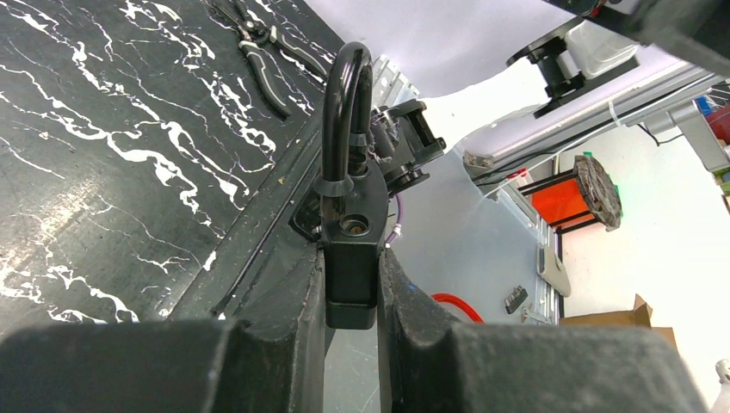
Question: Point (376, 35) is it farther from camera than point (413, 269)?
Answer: Yes

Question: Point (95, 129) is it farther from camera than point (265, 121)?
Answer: No

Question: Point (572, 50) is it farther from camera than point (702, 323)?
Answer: No

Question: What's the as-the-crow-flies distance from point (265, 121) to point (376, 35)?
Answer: 0.29 m

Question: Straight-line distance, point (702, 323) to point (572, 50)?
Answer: 2.18 m

